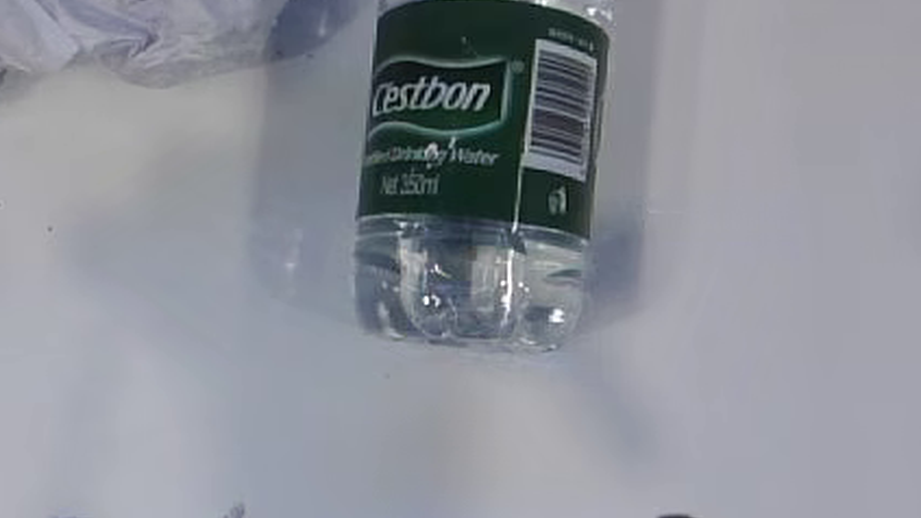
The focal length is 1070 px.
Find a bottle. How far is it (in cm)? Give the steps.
Pixel: (495, 20)
Edges: (374, 79), (601, 102)
Size in pixels = √((601 − 374)² + (102 − 79)²) = 228 px
Actual size ≈ 5.8 cm
Depth = focal length × actual size / size in pixels = 1070 × 5.8 / 228 = 27.2 cm
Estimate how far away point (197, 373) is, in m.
0.323
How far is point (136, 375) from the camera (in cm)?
32.6
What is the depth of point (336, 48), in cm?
32.3
